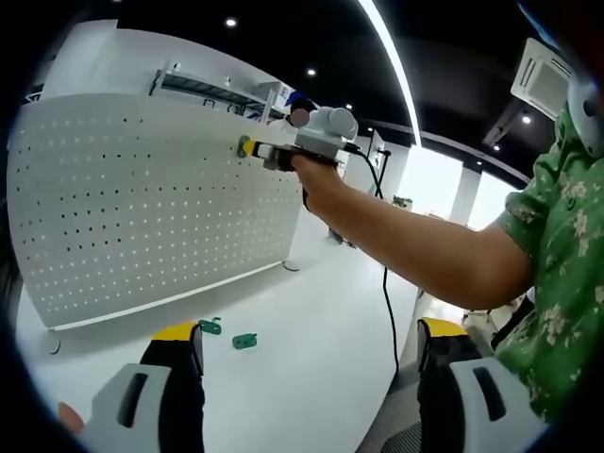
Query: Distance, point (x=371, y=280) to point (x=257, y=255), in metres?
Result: 0.398 m
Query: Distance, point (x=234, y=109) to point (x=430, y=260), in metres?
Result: 3.180 m
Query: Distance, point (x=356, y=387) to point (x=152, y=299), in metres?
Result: 0.410 m
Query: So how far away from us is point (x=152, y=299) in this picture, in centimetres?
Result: 28.6 cm
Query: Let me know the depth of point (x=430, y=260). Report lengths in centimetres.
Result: 18.6 cm
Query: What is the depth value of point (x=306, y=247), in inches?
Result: 31.0 in
